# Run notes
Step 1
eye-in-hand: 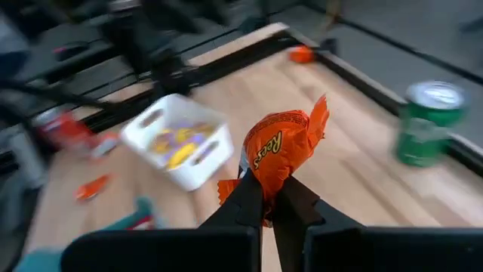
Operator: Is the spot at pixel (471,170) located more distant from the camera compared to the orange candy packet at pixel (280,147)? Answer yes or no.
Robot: yes
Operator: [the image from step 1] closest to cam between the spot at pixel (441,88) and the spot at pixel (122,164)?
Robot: the spot at pixel (441,88)
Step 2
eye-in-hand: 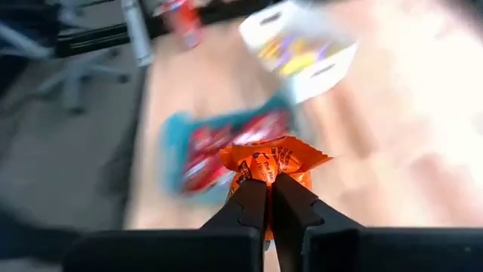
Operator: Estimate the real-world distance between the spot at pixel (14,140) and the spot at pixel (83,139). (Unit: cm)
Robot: approx. 56.1 cm
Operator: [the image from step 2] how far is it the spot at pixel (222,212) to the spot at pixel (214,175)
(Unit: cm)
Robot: approx. 29.4 cm
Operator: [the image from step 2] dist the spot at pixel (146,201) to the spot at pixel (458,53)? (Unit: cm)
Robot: approx. 63.7 cm
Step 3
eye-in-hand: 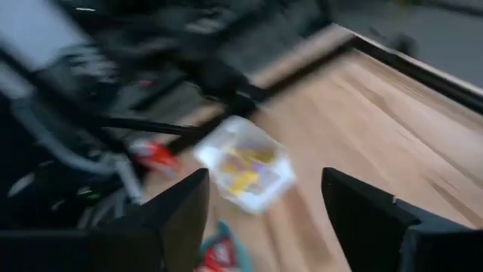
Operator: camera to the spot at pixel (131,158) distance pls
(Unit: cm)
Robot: approx. 72.3 cm
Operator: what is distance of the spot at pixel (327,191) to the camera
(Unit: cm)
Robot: approx. 10.0 cm
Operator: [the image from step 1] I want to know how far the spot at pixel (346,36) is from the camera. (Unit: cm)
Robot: approx. 229.7 cm
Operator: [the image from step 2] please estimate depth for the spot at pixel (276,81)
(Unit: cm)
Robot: approx. 50.2 cm
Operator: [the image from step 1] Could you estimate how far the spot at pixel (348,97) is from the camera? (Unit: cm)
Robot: approx. 51.9 cm
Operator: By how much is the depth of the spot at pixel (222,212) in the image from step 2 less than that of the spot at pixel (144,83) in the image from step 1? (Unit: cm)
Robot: 71.6 cm
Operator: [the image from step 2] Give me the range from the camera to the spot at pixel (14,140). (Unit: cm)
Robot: approx. 169.0 cm
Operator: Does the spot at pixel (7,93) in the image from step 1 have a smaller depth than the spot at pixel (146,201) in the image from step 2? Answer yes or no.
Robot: no
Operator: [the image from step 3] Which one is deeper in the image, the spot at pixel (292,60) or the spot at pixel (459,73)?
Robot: the spot at pixel (459,73)
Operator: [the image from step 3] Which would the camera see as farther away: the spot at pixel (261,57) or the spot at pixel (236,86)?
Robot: the spot at pixel (261,57)
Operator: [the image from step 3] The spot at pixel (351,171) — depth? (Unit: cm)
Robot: approx. 44.0 cm
